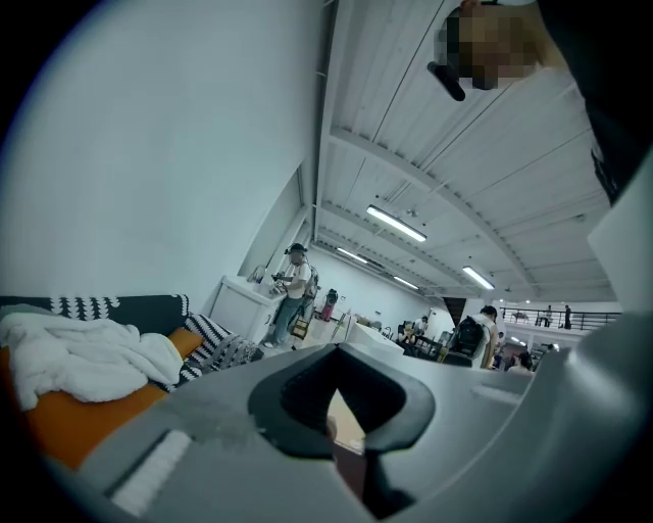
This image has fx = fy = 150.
### Camera-to-pixel 237,136 range?
I'd say 0.6 m.

### How far from the camera would you say pixel 262,239 is?
That's 2.1 m.

### How much farther off is pixel 366,336 than pixel 249,264?
It's 0.8 m deeper.

### what is distance between pixel 433,167 and pixel 262,239
About 2.4 m.

